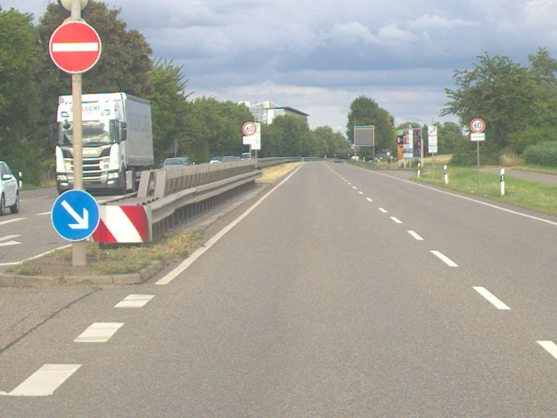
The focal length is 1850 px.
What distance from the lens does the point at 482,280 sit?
73.3 feet

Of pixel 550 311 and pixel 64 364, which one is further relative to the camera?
pixel 550 311

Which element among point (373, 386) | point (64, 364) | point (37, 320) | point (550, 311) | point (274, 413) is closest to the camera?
point (274, 413)

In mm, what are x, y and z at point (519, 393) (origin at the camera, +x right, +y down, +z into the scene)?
(1557, 1186, 11942)

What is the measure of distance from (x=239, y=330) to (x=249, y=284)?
17.8ft

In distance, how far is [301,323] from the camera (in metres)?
16.6

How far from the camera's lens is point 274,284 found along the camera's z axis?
21.3 metres

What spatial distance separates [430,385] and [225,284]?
9129mm

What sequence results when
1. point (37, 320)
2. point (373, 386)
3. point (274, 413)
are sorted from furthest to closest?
point (37, 320), point (373, 386), point (274, 413)

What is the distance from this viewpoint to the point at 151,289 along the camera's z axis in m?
20.9

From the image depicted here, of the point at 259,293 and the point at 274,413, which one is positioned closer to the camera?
the point at 274,413

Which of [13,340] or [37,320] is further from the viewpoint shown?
[37,320]

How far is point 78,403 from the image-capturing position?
1141 cm

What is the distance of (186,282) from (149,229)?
14.7 ft

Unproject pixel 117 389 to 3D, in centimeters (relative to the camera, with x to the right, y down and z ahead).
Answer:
(-105, 117, 1212)

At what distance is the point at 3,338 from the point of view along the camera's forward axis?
1522cm

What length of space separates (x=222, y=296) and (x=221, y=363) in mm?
6023

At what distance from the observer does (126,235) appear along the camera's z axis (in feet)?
84.0

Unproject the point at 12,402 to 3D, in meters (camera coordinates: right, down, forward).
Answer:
(-1.65, 1.19, 11.58)

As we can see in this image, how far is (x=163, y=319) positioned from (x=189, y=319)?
28 cm

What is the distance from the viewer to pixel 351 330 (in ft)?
52.7

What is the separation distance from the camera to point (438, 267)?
2452cm

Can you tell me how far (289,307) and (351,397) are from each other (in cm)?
618
